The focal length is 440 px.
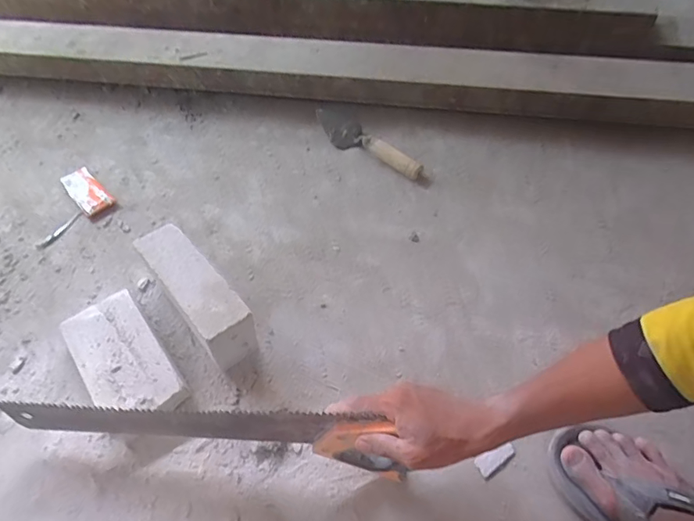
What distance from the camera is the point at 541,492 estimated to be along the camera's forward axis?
516 millimetres

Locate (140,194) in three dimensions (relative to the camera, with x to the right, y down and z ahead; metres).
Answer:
(-0.382, -0.122, 0.823)

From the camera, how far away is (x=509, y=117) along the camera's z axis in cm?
85.1

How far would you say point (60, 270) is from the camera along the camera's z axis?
28.55 inches

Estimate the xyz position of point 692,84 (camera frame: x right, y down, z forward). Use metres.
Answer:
(0.681, -0.346, 0.879)

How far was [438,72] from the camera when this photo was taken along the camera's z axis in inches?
36.27

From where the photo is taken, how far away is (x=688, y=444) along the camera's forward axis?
54.3 cm

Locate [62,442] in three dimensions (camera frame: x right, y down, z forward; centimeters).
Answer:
(-36.2, 23.1, 56.6)

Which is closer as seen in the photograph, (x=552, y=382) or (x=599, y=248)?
(x=552, y=382)

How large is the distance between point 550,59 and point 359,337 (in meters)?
0.680

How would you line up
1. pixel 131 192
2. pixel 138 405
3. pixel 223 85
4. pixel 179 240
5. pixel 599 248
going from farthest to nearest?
pixel 223 85
pixel 131 192
pixel 599 248
pixel 179 240
pixel 138 405

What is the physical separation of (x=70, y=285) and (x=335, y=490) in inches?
20.34

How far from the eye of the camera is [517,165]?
2.710 ft

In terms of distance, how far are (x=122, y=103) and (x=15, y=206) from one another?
0.324 m

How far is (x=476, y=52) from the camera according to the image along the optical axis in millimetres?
883

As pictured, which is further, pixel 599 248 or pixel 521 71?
pixel 521 71

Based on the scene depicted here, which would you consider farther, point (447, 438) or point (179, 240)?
point (179, 240)

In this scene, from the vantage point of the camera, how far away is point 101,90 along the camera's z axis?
39.49 inches

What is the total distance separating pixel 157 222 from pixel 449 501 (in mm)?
621

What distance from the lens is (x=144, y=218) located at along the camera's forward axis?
30.98 inches

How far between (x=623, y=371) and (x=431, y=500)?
0.270 m

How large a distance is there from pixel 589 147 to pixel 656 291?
313 mm

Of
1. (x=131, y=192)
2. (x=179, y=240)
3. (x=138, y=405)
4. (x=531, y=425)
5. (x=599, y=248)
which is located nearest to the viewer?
(x=531, y=425)
